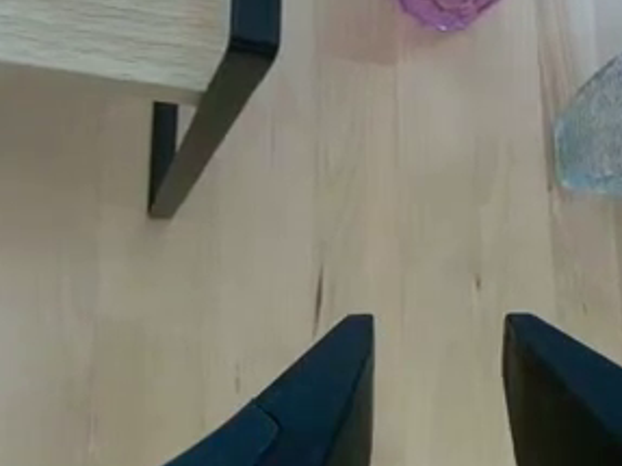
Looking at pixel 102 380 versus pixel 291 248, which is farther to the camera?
pixel 291 248

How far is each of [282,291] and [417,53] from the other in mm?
151

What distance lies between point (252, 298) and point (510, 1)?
0.774 ft

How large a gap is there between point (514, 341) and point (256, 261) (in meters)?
0.235

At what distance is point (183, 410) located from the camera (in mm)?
302

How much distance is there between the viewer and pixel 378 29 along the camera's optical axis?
37.0cm

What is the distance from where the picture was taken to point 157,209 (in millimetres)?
289

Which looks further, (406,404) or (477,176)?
(477,176)

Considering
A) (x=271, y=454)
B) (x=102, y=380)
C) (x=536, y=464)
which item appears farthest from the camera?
(x=102, y=380)

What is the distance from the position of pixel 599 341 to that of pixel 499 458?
91 mm

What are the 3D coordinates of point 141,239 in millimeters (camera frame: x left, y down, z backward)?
(72, 3, -309)

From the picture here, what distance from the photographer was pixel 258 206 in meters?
0.329

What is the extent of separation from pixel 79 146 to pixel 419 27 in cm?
18.9

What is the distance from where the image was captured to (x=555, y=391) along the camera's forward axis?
8.0 centimetres

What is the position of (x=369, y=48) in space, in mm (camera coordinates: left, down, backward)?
(-31, -97, -365)

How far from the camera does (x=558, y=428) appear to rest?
80 millimetres

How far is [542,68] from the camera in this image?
0.404 meters

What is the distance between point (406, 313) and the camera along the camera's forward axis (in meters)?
0.345

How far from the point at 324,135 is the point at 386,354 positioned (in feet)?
0.365

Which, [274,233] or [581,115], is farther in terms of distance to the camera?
[581,115]

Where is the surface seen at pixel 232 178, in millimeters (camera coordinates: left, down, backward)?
(35, -25, -328)

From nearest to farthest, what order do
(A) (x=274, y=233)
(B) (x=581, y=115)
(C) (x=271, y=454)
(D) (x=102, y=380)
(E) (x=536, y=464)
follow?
(C) (x=271, y=454)
(E) (x=536, y=464)
(D) (x=102, y=380)
(A) (x=274, y=233)
(B) (x=581, y=115)

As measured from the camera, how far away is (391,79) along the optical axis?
0.367 metres
